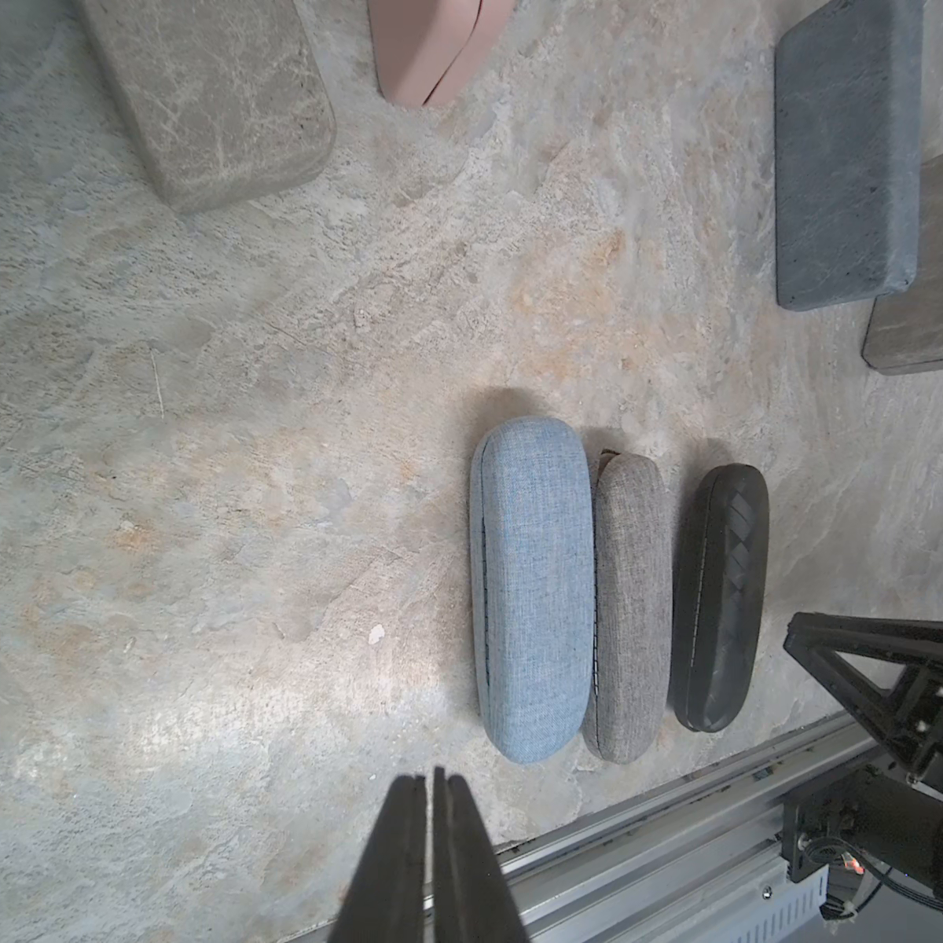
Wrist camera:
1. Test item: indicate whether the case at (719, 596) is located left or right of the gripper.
right
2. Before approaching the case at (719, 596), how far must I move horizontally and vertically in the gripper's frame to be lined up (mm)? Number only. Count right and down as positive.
[164, 96]
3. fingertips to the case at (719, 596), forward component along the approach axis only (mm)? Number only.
182
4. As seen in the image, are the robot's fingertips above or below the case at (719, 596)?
below
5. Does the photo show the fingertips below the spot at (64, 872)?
no
